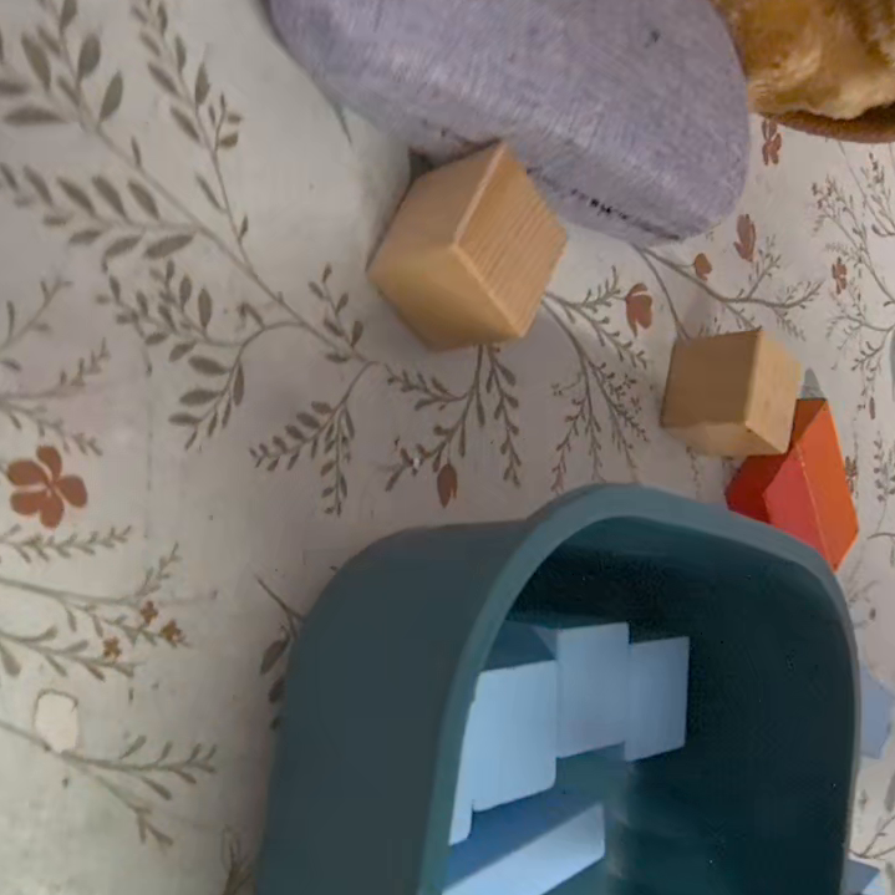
### What's the tan cube at <474, 242>'s width? Spell it out.
Four centimetres

